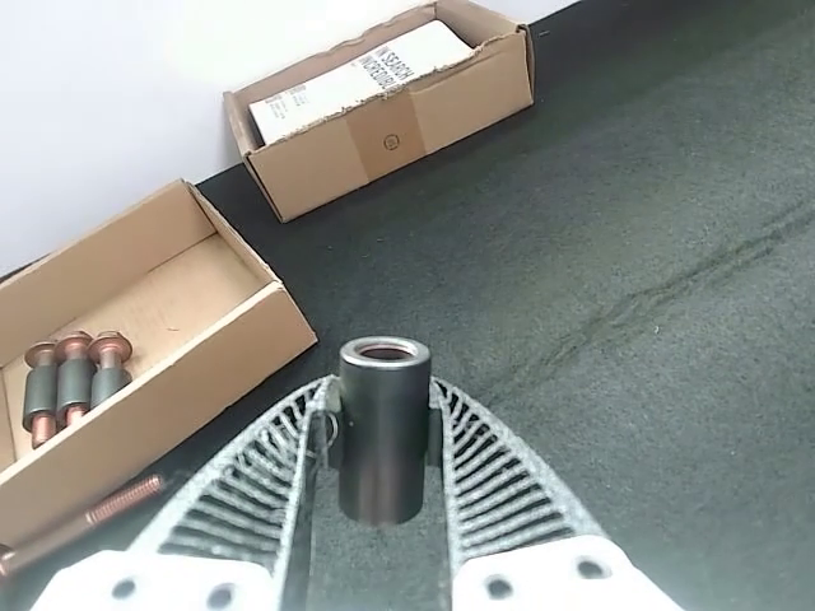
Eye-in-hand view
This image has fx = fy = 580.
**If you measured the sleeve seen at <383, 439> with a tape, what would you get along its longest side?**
4.1 centimeters

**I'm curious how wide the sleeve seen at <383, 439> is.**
1.9 centimeters

